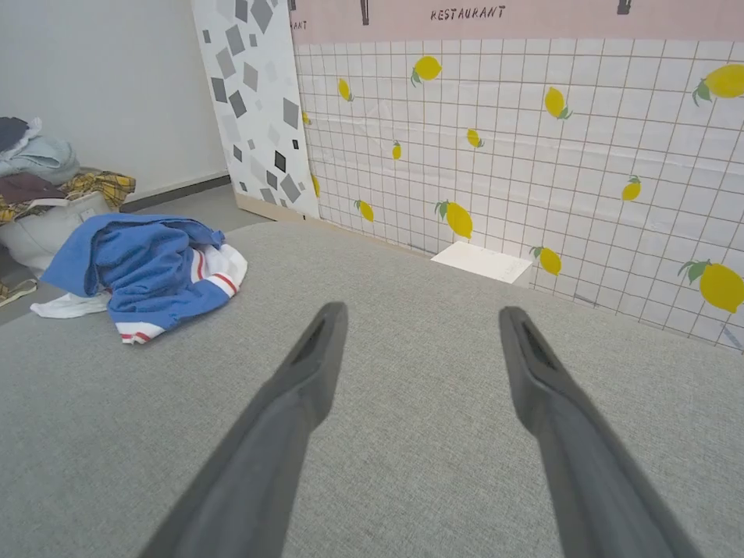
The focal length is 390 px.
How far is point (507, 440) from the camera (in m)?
0.26
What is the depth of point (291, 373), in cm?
8.5
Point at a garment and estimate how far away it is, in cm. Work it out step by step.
Pixel: (144, 273)
Endpoints: (111, 319), (188, 218)
Apparent span = √((188 - 111)² + (319 - 218)²) = 127 px
Physical span ≈ 13.4 cm
Depth = focal length × physical span / apparent span = 390 × 13.4 / 127 = 41.1 cm
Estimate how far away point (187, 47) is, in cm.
164.9
